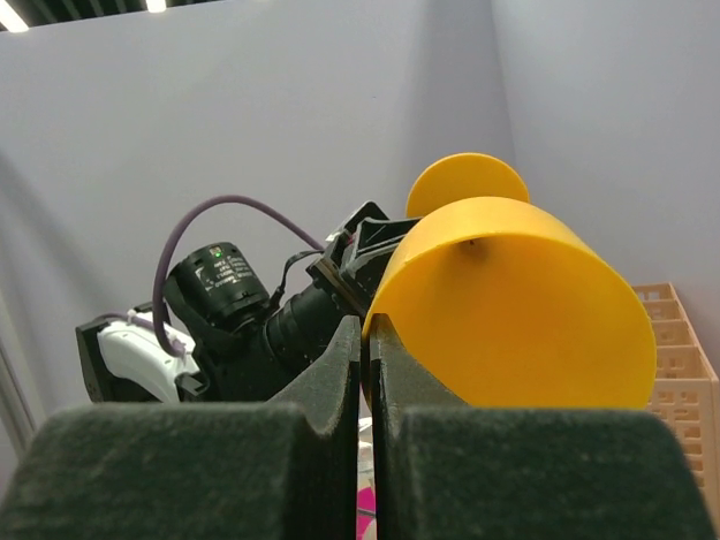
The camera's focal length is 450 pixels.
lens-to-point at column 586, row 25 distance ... 74.0 centimetres
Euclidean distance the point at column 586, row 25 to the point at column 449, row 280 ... 77.7 centimetres
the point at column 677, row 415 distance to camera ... 46.5 centimetres
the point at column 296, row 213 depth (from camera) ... 88.7 centimetres
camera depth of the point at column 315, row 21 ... 85.4 centimetres
